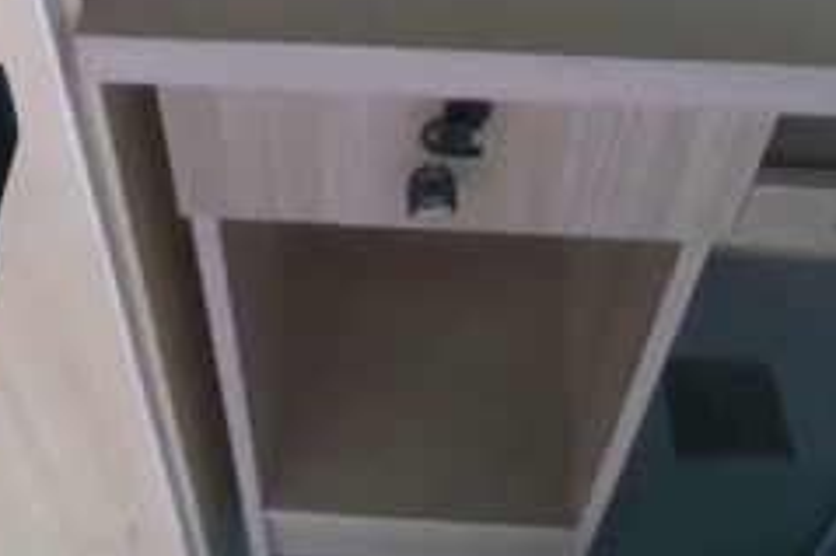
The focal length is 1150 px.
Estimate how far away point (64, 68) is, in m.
0.516
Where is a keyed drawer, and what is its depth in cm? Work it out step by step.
Pixel: (624, 173)
Opposite edges: (170, 152), (750, 177)
Span in pixels = sqrt((750 - 170)^2 + (177 - 152)^2) = 581 px
Physical span: about 28.9 cm
Distance = focal length * physical span / span in pixels = 1150 * 28.9 / 581 = 57.2 cm
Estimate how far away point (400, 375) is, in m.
1.024
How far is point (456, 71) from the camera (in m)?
0.503
